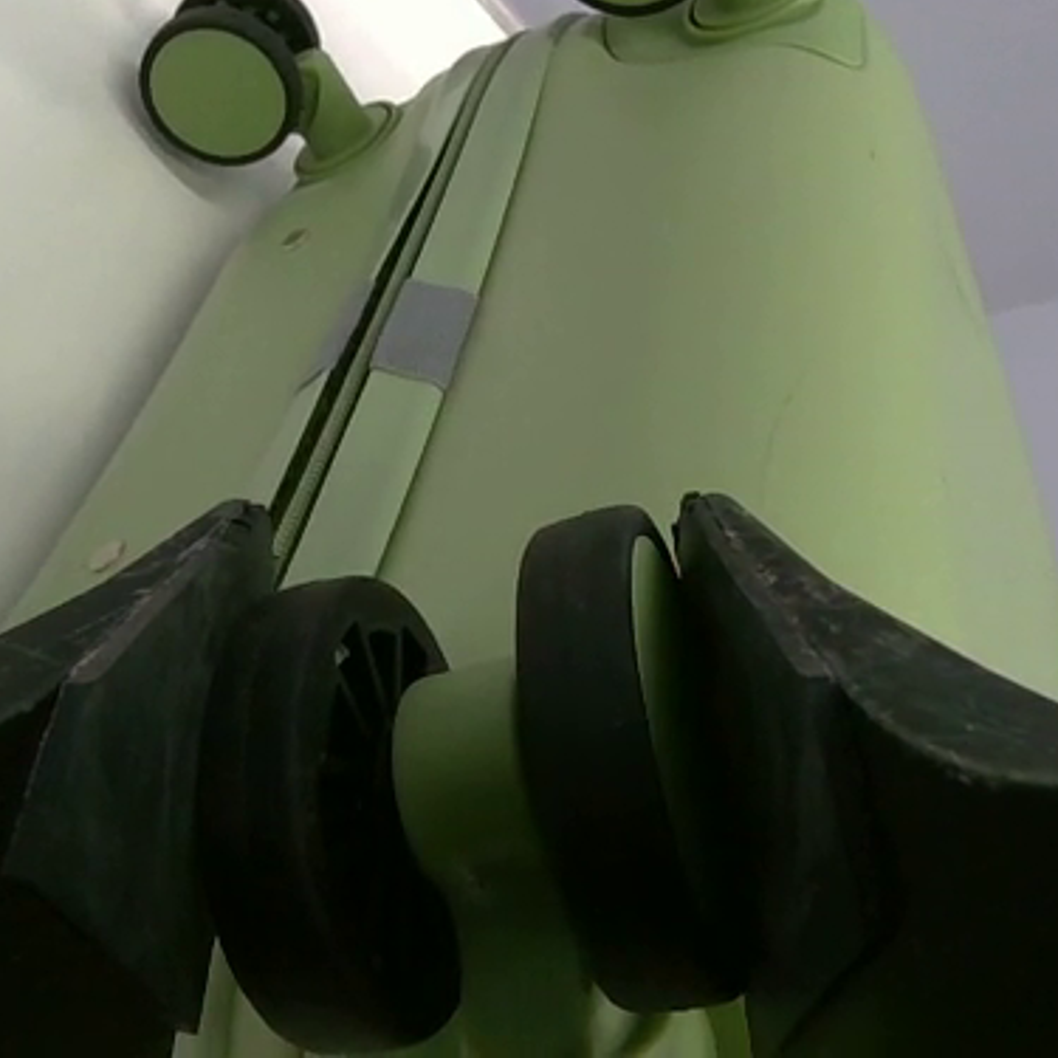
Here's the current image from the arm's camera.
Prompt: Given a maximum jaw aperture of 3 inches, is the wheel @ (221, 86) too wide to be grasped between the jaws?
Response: No

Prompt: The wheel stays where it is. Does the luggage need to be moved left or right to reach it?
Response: left

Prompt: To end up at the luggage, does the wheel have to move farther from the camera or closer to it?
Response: closer

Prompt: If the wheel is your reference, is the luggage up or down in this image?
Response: down

